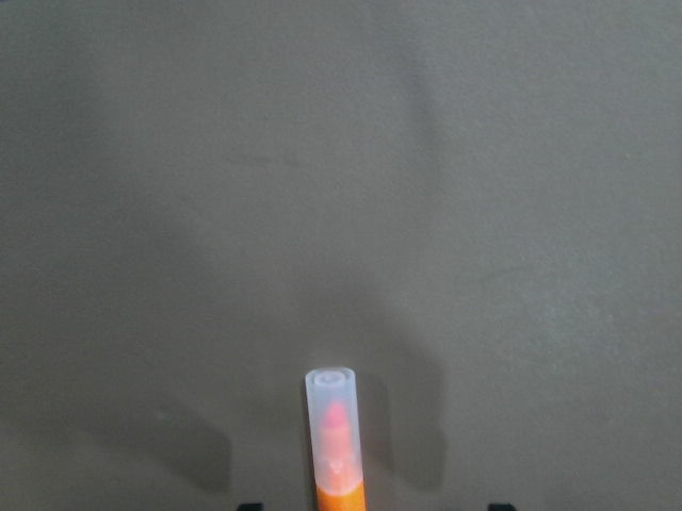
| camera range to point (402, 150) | 6 inches |
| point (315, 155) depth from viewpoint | 6 inches |
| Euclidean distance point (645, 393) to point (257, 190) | 6 inches |
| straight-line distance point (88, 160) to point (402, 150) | 4 inches |
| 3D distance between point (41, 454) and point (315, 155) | 5 inches |
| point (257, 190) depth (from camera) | 6 inches |
